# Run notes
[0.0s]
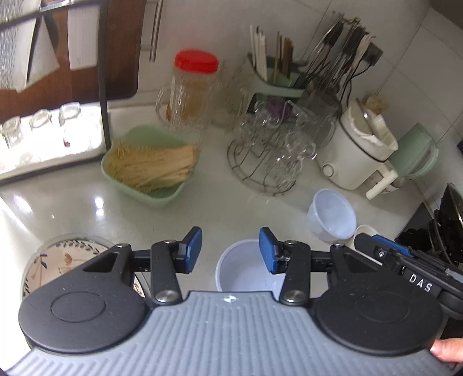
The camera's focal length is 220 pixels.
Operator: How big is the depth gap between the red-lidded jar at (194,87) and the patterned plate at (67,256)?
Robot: Approximately 6.3 inches.
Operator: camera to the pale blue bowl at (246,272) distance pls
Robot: Approximately 13.0 inches.
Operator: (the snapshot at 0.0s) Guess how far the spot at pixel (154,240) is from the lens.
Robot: Approximately 12.5 inches.
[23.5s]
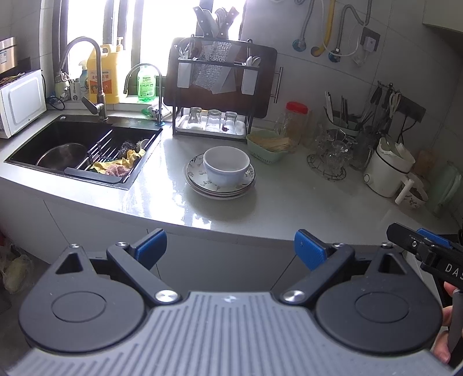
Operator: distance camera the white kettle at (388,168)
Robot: Approximately 25.5 inches.
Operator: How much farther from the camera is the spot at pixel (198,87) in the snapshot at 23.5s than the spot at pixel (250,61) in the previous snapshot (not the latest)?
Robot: 12.2 inches.
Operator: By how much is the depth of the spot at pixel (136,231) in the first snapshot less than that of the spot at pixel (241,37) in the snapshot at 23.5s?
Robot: 16.7 inches.
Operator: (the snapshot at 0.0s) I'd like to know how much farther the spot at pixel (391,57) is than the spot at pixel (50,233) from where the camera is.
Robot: Approximately 16.8 inches.
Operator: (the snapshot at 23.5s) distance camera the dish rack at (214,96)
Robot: Approximately 31.0 inches.
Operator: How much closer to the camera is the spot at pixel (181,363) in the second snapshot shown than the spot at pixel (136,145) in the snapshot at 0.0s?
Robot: 12.8 inches.
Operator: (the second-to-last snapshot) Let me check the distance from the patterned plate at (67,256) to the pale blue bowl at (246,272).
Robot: Approximately 10.9 inches.
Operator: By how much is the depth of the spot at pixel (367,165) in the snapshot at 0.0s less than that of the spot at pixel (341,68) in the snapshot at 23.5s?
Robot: 11.6 inches.
